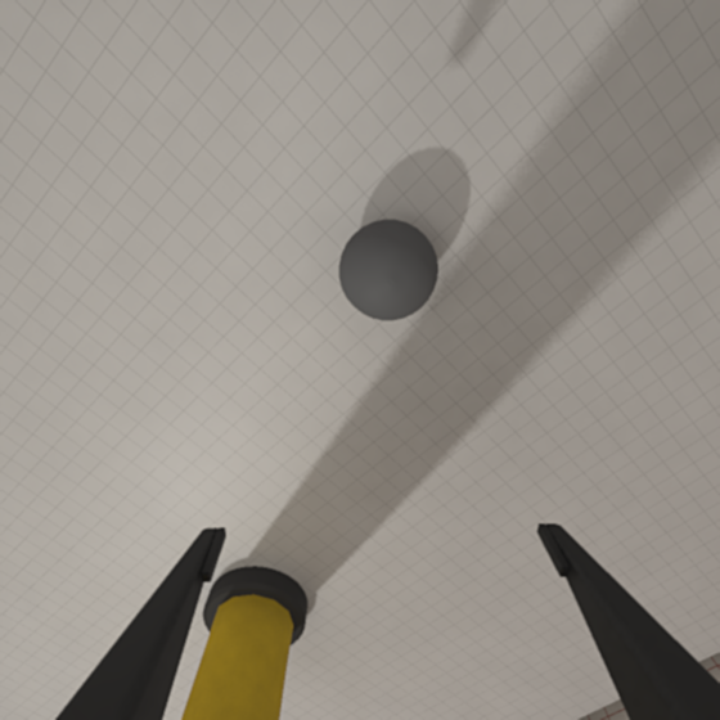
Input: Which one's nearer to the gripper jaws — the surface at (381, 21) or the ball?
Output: The ball.
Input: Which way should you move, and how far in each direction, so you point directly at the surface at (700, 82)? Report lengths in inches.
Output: Right 7.1 inches / up 6.0 inches.
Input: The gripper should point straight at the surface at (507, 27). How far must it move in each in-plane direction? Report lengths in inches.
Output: Right 2.9 inches / up 7.0 inches.
